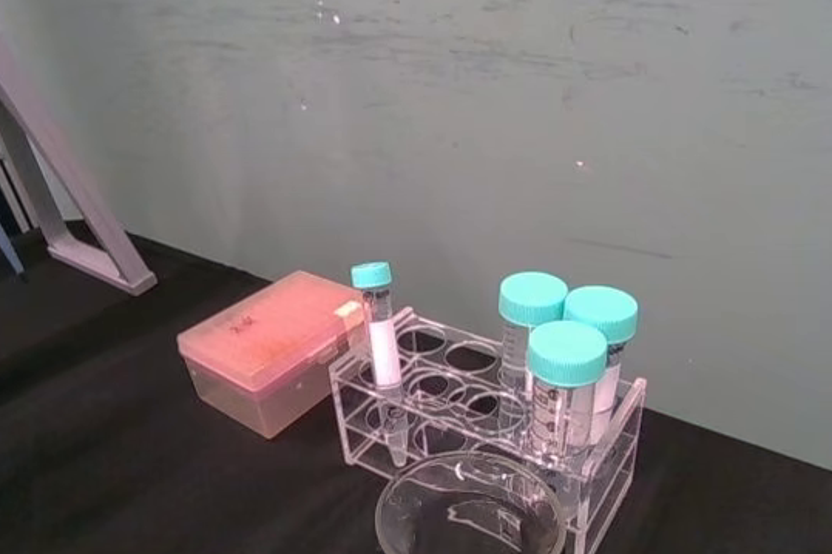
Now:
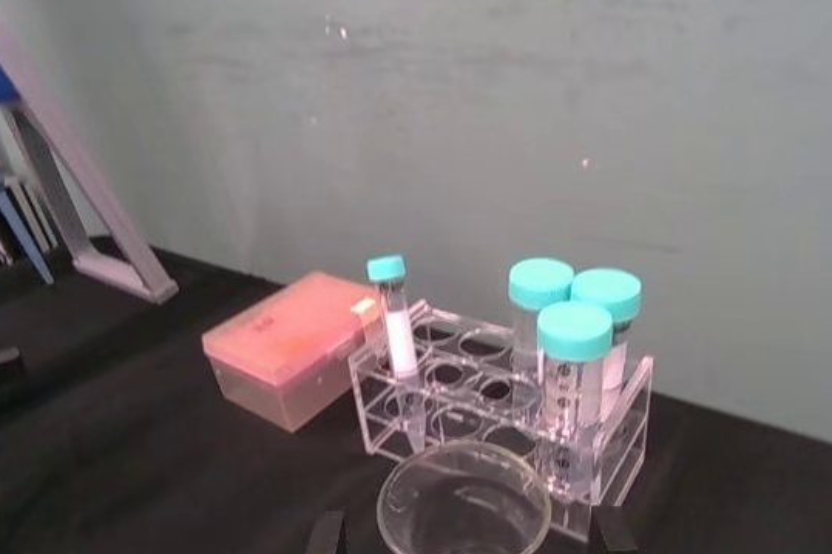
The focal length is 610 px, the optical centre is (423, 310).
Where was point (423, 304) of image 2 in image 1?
[409, 312]
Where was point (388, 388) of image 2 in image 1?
[369, 399]
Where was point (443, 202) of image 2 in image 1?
[433, 199]
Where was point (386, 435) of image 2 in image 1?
[366, 447]
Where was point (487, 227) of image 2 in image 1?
[476, 226]
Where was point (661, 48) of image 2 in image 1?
[661, 52]
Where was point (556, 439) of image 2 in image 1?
[543, 463]
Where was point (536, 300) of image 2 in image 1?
[528, 317]
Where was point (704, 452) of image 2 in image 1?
[693, 475]
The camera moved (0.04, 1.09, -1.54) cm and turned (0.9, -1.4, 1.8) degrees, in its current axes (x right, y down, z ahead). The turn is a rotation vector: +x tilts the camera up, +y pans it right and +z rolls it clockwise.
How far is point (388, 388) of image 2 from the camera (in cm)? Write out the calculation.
Match in image 1: (369, 399)
Lens distortion: small
With the camera's turn undone = (369, 399) rotated by (-0.9, 1.4, -1.8) degrees = (387, 410)
Shift in y = 410 - 388 = 22 px
Pixels from centre = 410 - 310 = 100 px
Depth = (focal length · move down - pixels from centre · move ahead) / shift = (610 · 1.09 - 100 · (-1.54)) / 22 = (664.9 - (-154)) / 22 = 818.9 / 22 = 37.2 cm
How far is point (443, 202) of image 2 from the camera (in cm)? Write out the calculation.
Match in image 1: (433, 199)
Lens distortion: small
With the camera's turn undone = (433, 199) rotated by (-0.9, 1.4, -1.8) degrees = (445, 208)
Shift in y = 208 - 202 = 6 px, too small to triangulate
Estimated depth ≈ 79.9 cm
